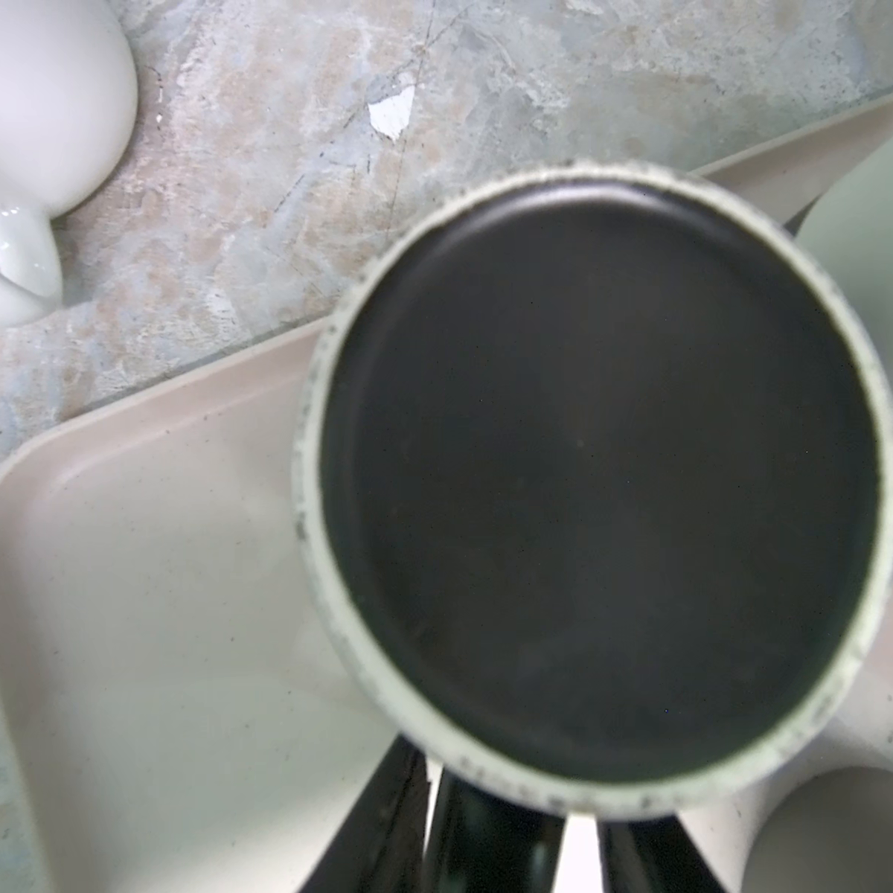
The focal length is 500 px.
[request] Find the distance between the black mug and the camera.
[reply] about 65 mm
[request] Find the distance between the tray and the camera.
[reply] about 142 mm
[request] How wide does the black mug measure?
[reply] about 78 mm
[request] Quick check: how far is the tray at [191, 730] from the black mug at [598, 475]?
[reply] about 145 mm
